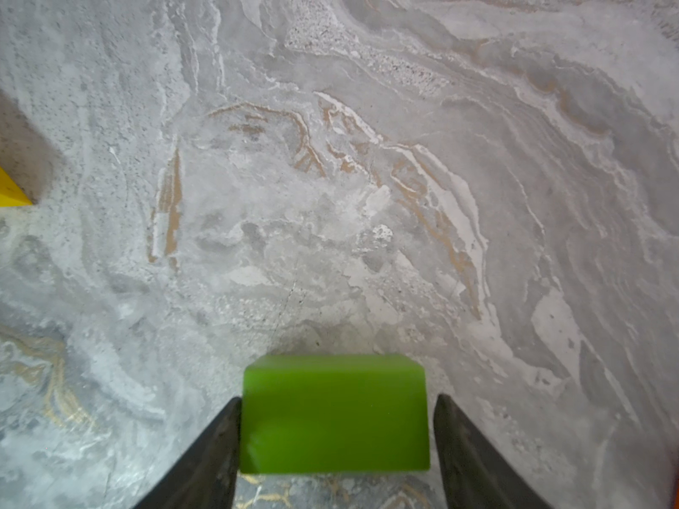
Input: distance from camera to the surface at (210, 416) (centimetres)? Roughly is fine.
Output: Somewhere near 12 cm.
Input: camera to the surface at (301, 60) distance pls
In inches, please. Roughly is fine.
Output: About 6 in.
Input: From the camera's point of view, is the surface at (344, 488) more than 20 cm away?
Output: No
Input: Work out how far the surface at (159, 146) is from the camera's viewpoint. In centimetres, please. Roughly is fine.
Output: It's roughly 14 cm from the lens.
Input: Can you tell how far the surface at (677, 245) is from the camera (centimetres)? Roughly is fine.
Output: It's about 13 cm away.
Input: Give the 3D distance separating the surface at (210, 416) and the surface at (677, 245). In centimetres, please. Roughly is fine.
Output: Approximately 23 cm.
